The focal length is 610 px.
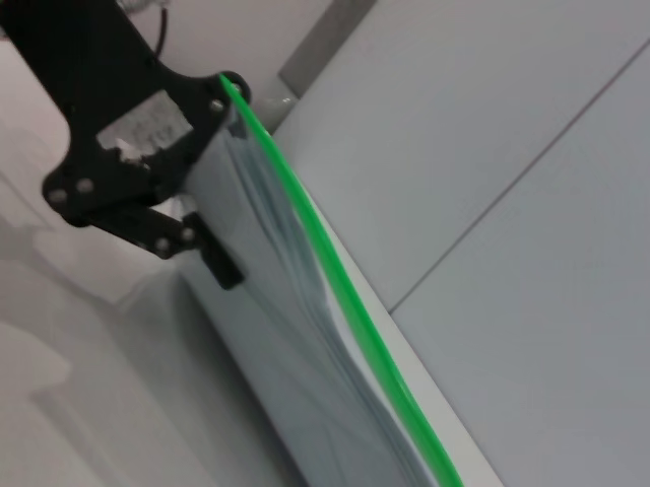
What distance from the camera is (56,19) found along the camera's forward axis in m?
0.20

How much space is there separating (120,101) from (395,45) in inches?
23.66

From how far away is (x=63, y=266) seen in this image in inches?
10.98

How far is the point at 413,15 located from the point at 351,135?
0.16m

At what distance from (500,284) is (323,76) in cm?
44.6

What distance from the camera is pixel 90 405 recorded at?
0.23 m

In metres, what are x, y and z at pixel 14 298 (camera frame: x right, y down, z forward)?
(-0.125, 0.021, 0.245)

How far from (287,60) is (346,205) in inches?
10.00

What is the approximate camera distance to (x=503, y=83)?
58.6 cm

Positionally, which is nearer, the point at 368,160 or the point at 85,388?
the point at 85,388

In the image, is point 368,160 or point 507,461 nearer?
point 507,461

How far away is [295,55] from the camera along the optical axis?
82.5 centimetres

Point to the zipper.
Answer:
[346,294]

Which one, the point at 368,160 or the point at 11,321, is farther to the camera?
the point at 368,160

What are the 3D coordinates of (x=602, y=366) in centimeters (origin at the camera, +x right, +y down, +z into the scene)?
(19.0, 8.5, 43.5)

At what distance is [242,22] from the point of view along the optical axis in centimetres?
75.0

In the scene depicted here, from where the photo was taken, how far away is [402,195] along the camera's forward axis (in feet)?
2.06

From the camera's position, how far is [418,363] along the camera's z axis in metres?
0.56
